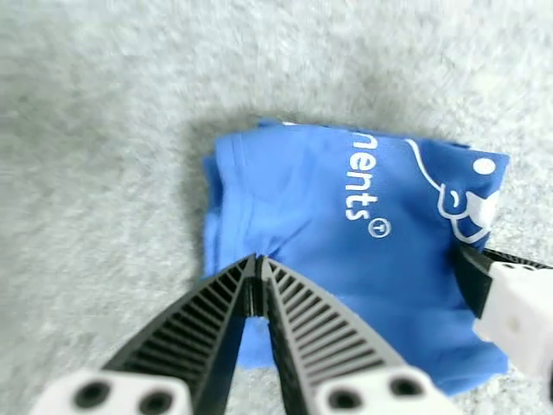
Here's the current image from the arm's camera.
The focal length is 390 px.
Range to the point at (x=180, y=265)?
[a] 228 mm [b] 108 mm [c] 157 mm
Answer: [a]
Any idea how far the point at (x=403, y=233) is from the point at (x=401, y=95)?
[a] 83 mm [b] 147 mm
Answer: [a]
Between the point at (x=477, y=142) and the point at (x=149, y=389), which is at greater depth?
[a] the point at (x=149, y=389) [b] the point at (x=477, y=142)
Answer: [b]
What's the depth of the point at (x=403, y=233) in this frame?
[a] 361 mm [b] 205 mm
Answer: [b]
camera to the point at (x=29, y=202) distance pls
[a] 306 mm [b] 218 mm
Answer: [b]
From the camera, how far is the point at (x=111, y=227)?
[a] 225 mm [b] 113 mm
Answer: [a]
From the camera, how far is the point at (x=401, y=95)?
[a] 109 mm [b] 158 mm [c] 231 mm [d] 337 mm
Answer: [c]
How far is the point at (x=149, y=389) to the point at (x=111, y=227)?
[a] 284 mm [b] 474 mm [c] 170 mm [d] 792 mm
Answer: [c]
